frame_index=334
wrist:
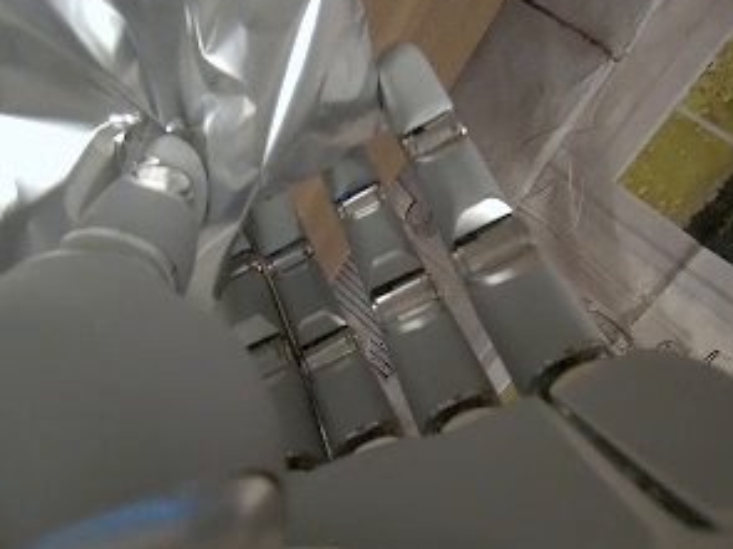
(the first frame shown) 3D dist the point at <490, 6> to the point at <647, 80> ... 15.3 cm
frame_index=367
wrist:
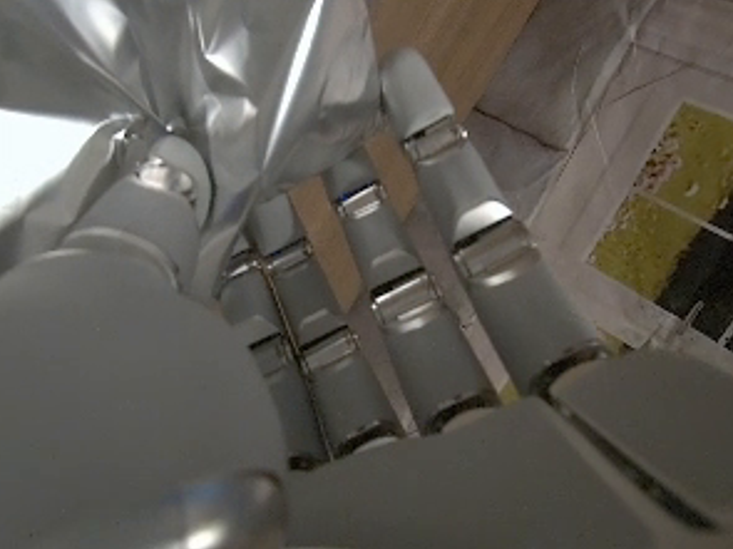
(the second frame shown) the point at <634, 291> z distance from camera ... 53.7 cm
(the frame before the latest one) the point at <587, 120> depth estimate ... 56.7 cm
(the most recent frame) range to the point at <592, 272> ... 55.4 cm
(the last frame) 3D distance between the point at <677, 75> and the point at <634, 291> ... 17.3 cm
